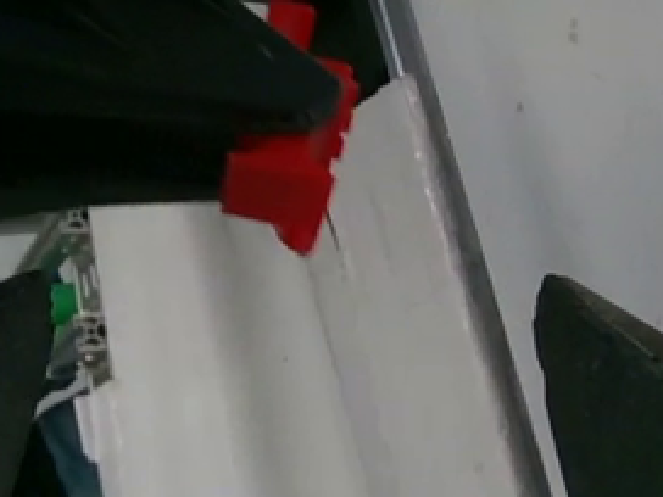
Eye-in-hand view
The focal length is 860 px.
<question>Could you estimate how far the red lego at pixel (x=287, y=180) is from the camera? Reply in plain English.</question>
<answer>About 15.5 cm.</answer>
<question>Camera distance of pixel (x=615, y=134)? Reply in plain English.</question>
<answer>About 31.7 cm from the camera.</answer>
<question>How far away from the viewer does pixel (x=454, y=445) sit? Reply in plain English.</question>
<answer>Somewhere near 40.0 cm.</answer>
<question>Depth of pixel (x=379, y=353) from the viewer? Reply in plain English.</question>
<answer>Pixel (x=379, y=353) sits about 44.7 cm away.</answer>
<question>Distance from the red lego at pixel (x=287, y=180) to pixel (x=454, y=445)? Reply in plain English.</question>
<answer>I get 27.3 cm.</answer>
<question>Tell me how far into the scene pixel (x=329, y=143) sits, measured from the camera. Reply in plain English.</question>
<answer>Approximately 16.1 cm.</answer>
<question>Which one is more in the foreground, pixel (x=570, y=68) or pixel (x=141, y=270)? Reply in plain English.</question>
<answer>It looks like pixel (x=570, y=68) is nearer.</answer>
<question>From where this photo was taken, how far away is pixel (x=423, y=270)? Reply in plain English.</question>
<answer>Somewhere near 41.2 cm.</answer>
